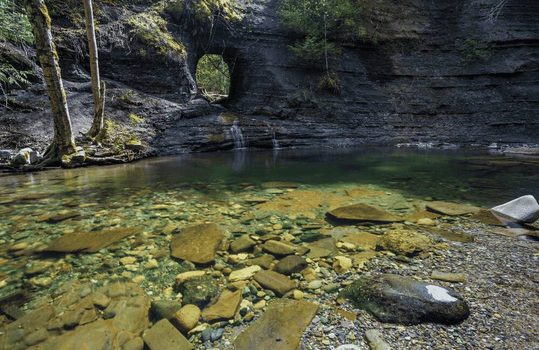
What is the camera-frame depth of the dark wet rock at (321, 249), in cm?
277.0
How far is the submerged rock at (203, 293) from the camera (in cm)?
211.9
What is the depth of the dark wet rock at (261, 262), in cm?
254.7
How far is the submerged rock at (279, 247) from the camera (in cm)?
278.1
